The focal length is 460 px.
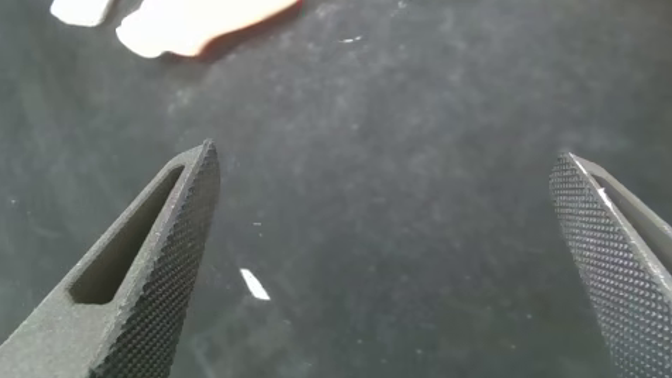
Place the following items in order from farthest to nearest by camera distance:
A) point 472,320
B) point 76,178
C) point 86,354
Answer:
point 76,178 → point 472,320 → point 86,354

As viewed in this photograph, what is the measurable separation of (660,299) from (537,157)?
0.483ft

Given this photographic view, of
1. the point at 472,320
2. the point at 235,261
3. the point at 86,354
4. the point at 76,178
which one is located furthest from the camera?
the point at 76,178

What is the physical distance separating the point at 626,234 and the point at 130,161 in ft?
0.897

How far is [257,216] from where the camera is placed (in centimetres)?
25.3

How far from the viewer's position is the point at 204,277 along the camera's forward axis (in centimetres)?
25.2

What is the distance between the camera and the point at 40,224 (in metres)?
0.296

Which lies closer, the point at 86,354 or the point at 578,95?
the point at 86,354

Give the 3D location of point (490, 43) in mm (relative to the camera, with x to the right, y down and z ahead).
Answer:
(83, -78, 241)

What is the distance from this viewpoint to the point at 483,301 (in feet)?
0.676

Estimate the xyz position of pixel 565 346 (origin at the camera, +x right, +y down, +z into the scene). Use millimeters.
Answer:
(97, 67, 191)

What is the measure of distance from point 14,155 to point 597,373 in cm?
36.8

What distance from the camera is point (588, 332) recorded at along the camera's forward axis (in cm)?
18.9

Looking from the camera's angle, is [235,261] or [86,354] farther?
[235,261]

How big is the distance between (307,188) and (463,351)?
4.43 inches

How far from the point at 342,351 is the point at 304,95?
0.466ft

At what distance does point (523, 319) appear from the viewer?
0.199 meters

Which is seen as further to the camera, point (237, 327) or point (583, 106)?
point (237, 327)

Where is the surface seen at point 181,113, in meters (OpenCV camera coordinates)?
(-0.096, -0.047, 0.288)

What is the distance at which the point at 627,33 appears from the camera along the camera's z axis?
22.0 cm

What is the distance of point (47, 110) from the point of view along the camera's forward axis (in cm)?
32.2

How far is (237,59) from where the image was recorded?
28.8 cm

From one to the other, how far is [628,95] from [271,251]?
193 mm
